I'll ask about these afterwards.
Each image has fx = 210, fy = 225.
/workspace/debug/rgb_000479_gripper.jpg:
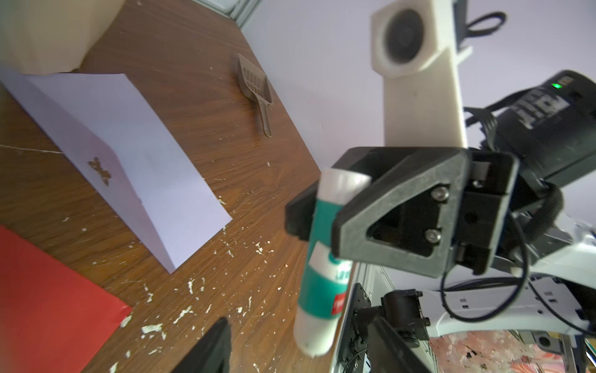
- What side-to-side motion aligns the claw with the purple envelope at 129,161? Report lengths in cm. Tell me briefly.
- It's 19.1 cm to the left.
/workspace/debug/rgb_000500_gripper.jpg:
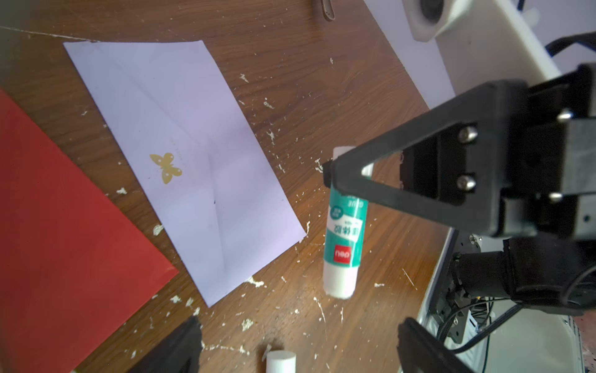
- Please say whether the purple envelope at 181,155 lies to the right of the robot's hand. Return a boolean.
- false
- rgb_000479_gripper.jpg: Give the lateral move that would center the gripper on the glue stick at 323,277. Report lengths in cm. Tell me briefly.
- 1.1 cm to the right, approximately.
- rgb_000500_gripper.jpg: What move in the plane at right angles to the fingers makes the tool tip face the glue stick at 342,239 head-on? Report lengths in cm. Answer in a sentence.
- 2.5 cm to the right and 1.4 cm up should do it.
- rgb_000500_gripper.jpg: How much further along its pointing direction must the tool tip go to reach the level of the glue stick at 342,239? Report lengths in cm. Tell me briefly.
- Estimated 3.8 cm.
